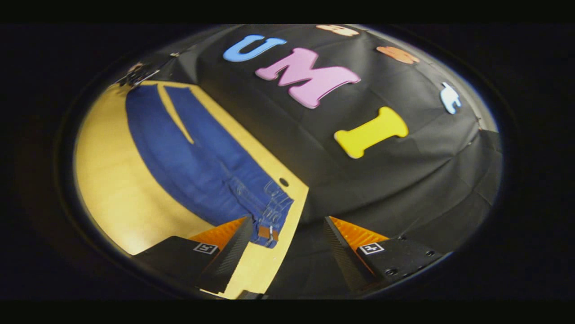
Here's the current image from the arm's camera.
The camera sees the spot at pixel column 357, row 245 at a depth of 7.7 cm.
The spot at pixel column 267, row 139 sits 62.3 cm from the camera.
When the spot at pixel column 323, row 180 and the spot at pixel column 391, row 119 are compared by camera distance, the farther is the spot at pixel column 323, row 180.
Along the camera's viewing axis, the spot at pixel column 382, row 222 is 60.2 cm out.
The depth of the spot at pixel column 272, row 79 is 47.5 cm.
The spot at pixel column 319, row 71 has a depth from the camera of 42.2 cm.
